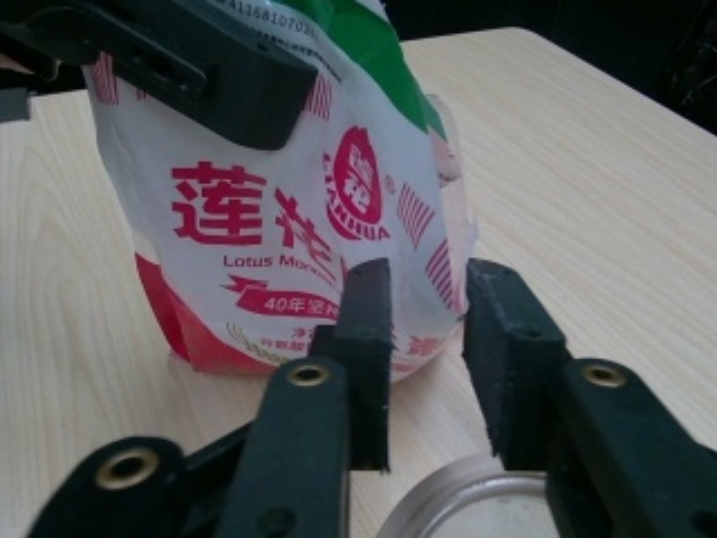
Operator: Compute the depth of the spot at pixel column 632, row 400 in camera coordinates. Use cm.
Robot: I'd say 6.3 centimeters.
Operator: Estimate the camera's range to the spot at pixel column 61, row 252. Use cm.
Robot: It's roughly 27.4 centimeters from the lens.
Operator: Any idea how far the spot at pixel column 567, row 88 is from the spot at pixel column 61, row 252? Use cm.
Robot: 44.4 centimeters
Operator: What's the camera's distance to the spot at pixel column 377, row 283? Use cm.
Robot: 9.4 centimeters.
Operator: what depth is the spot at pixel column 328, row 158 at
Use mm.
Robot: 125 millimeters or so.
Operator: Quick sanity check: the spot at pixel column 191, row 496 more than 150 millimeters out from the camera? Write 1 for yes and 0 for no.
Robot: 0
